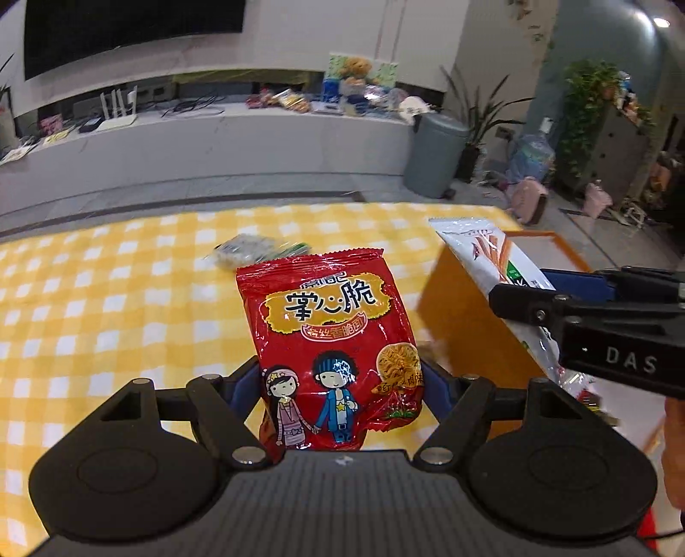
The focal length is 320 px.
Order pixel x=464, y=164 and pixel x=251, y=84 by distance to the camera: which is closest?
Pixel x=251, y=84 sits closer.

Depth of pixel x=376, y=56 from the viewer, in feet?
Approximately 4.4 feet.

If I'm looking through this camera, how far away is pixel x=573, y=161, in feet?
Depth: 6.1 feet.

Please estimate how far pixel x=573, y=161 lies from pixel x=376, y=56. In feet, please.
Estimated: 5.6 feet.

